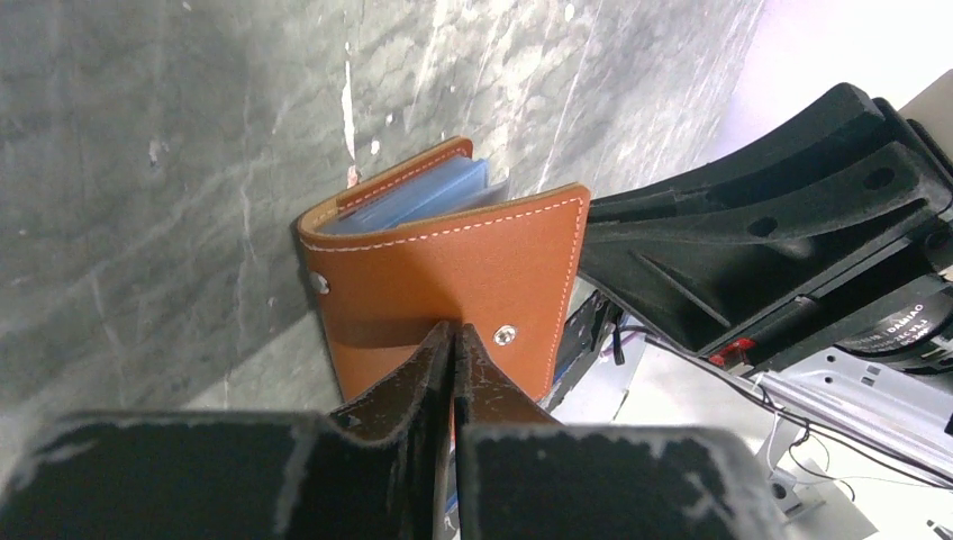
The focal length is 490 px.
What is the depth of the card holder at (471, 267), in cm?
14.9
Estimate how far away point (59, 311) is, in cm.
9.1
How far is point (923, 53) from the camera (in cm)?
51.5
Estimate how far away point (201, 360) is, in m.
0.122
